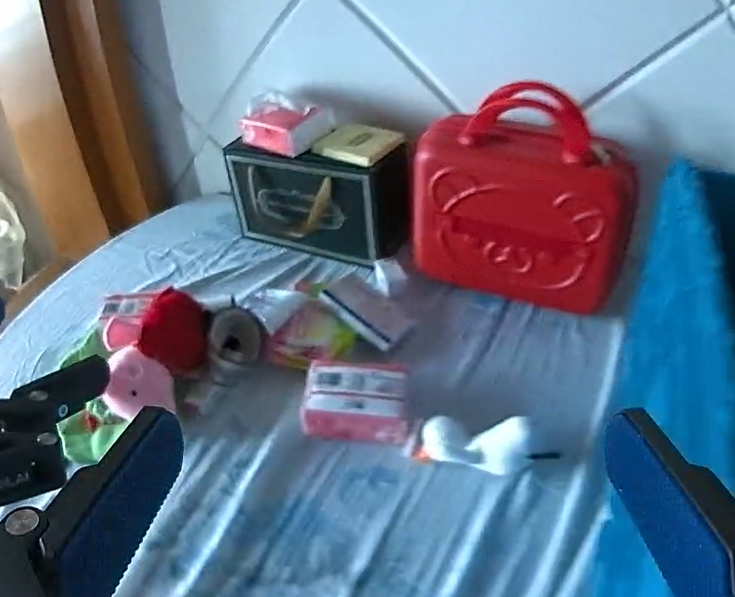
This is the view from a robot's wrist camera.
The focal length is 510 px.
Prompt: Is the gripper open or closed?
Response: The gripper is open.

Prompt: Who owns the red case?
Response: I can't tell from the photo who owns it.

Prompt: Point [309, 466] — depth, in centimeters?
Response: Approx. 55.4 centimetres.

Prompt: At what distance from the camera does point [675, 535] appear, in centimeters?
Response: Approx. 7.5 centimetres.

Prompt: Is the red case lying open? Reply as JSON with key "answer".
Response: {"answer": "no"}

Prompt: Point [78, 86]: how much farther than point [502, 593], in centimeters?
Response: Approx. 43.9 centimetres.

Prompt: Where along the depth axis is the spot at [679, 326], counting from the camera, in centimeters?
Response: Approx. 29.9 centimetres.

